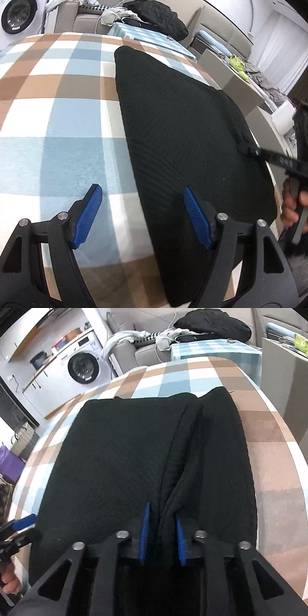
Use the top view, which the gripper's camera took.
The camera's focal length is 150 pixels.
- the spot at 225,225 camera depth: 68 mm
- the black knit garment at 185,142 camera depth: 188 mm
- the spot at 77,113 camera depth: 182 mm
